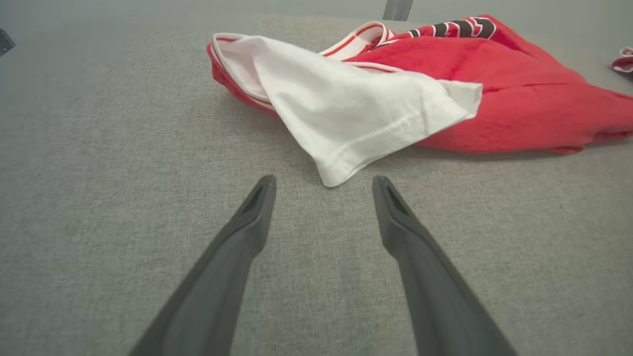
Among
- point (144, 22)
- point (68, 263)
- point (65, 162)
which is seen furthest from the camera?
point (144, 22)

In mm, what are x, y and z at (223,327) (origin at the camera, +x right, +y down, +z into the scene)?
(-24, 41, 62)

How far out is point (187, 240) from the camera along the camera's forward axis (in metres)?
0.134

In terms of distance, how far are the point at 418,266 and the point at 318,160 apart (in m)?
0.091

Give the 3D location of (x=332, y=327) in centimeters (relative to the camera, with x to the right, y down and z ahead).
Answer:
(0.8, 8.0, 12.1)

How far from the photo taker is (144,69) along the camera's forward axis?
0.723 ft

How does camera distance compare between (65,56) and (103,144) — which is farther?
(65,56)

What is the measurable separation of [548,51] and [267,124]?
46.6 cm

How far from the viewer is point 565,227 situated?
0.535 feet

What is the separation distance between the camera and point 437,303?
0.191ft

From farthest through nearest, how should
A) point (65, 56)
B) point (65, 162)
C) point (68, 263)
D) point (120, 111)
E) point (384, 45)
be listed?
point (65, 56) > point (384, 45) > point (120, 111) > point (65, 162) > point (68, 263)

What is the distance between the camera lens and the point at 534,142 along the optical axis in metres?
0.175

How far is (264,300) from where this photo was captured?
0.404ft

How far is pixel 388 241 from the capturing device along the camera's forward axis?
8.5 cm

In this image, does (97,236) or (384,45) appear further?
(384,45)

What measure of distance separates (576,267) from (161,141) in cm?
29.5

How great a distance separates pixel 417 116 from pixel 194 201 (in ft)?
0.468

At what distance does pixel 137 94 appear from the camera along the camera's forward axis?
0.198 metres

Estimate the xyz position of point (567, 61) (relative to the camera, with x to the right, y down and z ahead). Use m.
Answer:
(0.375, -0.162, 0.339)

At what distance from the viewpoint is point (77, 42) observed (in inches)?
10.03

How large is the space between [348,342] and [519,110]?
7.60 inches

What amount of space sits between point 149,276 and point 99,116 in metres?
0.138

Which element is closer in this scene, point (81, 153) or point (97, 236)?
point (97, 236)
